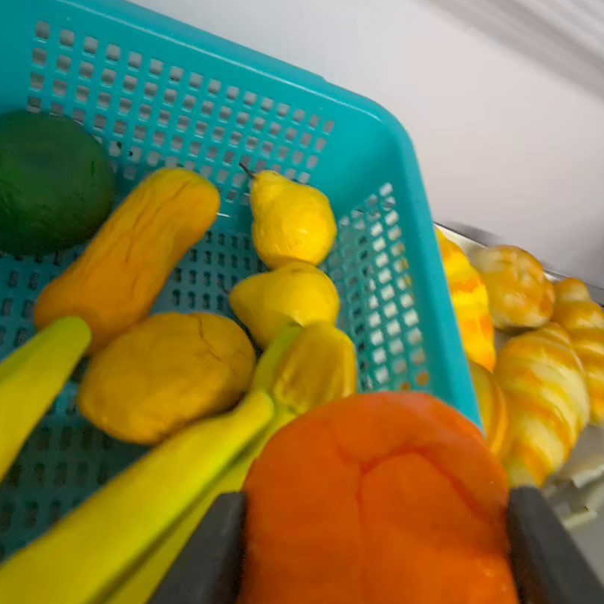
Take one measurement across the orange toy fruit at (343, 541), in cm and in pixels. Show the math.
Real size ≈ 4.0 cm
Edges: (246, 541), (508, 541)
Size in the image = 508 − 246 = 262 px
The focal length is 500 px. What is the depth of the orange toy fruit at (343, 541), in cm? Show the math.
Depth = focal length × real size / size in the image = 500 × 4.0 / 262 = 7.6 cm
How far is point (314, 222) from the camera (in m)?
0.320
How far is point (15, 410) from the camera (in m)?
0.181
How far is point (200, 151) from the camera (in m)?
0.314
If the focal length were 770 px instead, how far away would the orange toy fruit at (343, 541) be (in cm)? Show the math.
Depth = focal length × real size / size in the image = 770 × 4.0 / 262 = 11.8 cm
